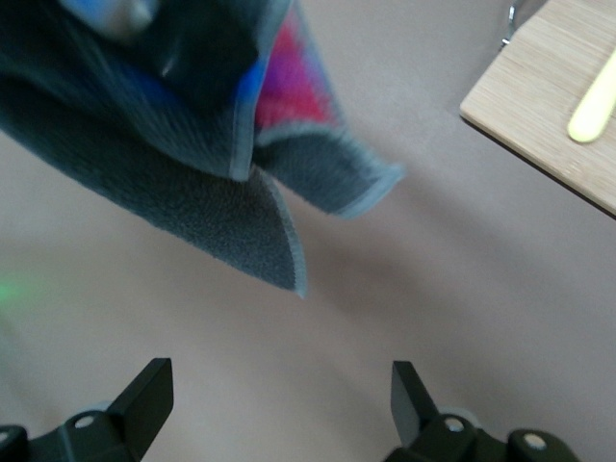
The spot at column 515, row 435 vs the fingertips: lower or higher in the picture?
lower
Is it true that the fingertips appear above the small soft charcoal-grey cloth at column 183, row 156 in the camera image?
no
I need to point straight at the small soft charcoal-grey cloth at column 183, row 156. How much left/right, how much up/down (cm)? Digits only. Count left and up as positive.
4.0, 9.1
